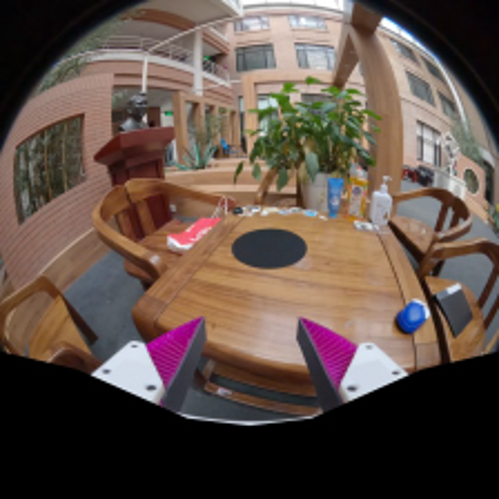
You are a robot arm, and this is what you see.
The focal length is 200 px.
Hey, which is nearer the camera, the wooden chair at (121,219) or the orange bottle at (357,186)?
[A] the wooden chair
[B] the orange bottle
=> B
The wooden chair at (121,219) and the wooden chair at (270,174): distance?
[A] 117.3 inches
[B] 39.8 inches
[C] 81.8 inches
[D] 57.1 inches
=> B
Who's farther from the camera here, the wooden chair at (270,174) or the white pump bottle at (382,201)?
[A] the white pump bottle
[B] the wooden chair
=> B
